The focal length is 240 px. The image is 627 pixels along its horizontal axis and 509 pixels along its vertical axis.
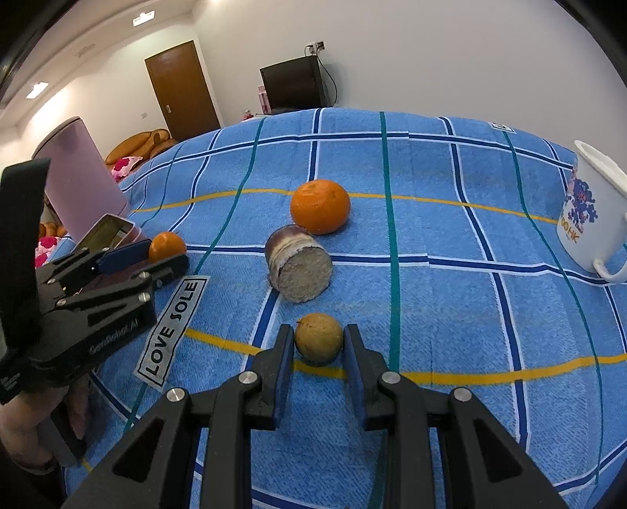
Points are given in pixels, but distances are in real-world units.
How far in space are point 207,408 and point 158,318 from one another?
13.1cm

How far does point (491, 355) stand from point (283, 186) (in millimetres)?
233

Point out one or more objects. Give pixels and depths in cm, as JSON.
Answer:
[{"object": "grey label reading LOVE SOLE", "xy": [172, 327], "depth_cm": 15.1}, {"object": "small round tan fruit", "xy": [318, 342], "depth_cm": 10.9}]

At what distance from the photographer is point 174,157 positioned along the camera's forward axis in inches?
11.97

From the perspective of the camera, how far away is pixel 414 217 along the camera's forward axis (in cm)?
18.4

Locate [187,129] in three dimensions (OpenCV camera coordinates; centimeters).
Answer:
(-220.0, -241.4, 317.0)

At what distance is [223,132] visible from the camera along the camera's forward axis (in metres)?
0.288

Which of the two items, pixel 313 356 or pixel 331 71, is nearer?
pixel 313 356

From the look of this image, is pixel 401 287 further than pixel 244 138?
No

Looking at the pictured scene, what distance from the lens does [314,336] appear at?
11.0cm

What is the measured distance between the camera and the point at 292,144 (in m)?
0.250

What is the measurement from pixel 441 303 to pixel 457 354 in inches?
1.33

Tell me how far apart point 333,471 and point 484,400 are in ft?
0.271

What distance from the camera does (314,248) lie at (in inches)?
5.36

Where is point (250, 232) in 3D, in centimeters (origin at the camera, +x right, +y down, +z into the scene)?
(-5.8, -3.3, 20.5)

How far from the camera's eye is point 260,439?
95 mm

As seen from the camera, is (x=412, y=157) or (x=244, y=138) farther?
(x=244, y=138)

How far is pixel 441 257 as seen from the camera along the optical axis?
0.500 ft
